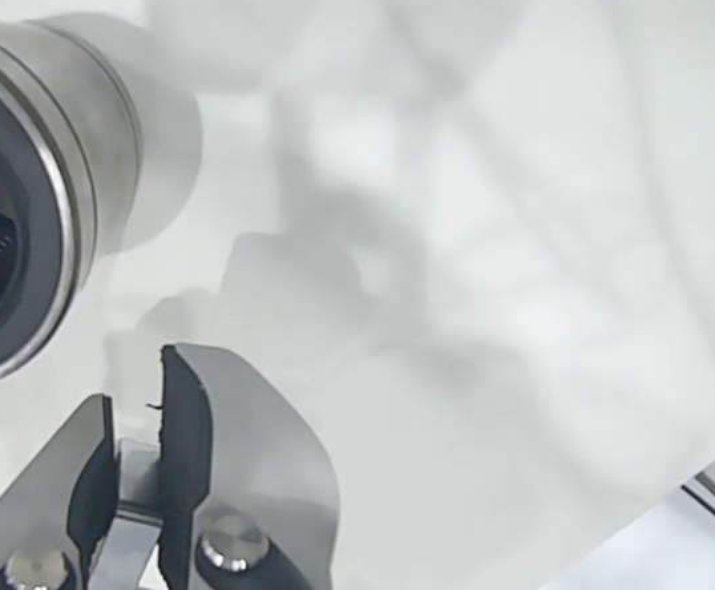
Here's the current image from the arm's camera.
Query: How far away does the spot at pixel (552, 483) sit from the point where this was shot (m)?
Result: Close to 0.188 metres.
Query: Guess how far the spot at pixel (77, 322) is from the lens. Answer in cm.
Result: I'd say 15.2 centimetres.
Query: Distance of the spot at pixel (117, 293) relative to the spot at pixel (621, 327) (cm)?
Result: The distance is about 12.2 centimetres.
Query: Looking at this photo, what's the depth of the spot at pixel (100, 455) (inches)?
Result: 3.9 inches from the camera.
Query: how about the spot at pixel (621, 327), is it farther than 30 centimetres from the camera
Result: no
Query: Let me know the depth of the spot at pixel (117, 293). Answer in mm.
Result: Its depth is about 151 millimetres.
